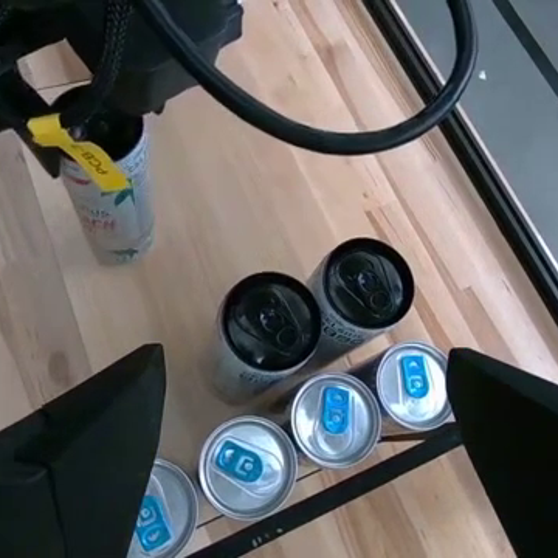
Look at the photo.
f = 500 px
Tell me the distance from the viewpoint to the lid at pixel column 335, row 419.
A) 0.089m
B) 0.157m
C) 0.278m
C

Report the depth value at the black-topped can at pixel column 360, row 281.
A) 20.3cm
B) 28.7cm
B

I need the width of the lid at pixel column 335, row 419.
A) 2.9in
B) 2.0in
B

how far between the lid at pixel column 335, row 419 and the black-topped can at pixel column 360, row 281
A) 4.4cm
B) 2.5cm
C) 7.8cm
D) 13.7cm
C

